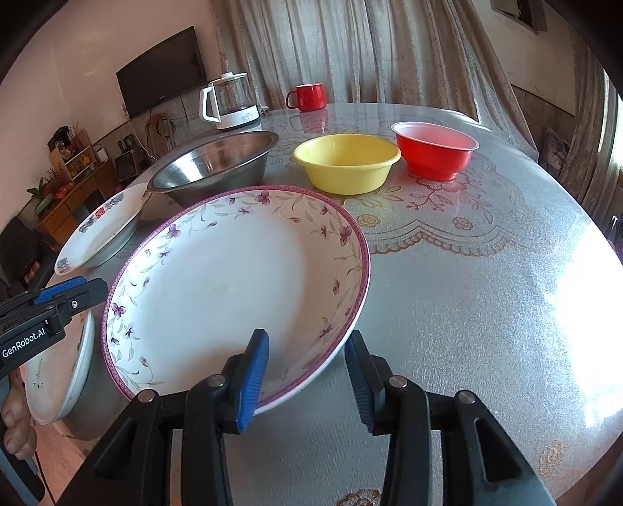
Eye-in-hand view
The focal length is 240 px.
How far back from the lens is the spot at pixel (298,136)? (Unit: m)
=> 0.408m
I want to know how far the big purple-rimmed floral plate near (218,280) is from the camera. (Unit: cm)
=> 17.1cm
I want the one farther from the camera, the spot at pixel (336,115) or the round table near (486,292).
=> the spot at pixel (336,115)
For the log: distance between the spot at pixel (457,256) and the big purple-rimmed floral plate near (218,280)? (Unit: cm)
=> 18.7cm
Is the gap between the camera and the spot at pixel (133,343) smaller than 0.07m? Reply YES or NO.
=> NO
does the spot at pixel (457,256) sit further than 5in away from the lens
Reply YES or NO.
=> YES
